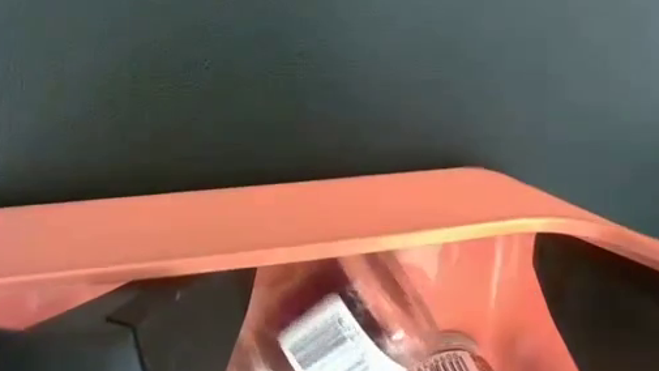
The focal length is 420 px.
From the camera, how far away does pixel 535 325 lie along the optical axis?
0.13 m

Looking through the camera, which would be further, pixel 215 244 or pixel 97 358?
pixel 215 244

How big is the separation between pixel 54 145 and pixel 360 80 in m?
0.08

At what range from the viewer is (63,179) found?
110mm

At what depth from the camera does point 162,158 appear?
0.365 feet

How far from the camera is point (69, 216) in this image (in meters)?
0.10

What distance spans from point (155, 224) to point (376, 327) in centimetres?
6.9

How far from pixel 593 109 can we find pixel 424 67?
57 millimetres

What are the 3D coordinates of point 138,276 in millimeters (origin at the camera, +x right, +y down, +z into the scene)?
(-31, 15, 73)

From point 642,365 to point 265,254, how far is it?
6.7 cm

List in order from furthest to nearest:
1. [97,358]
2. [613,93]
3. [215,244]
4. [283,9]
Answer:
[613,93] → [283,9] → [215,244] → [97,358]

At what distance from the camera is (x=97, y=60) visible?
3.92 inches

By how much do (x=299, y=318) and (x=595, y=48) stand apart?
0.11 m

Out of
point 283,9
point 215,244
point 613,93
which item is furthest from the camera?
point 613,93

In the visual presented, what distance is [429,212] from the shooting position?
0.284ft

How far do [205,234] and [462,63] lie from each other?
0.257ft

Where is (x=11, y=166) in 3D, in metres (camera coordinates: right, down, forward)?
(-0.077, -0.005, 0.107)

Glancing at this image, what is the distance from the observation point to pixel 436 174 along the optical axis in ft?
0.37

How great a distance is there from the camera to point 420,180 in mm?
108

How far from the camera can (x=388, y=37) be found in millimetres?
106

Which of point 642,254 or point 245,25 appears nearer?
point 642,254

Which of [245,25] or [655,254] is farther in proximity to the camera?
[245,25]

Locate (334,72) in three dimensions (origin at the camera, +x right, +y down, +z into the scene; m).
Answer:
(0.002, -0.029, 0.108)
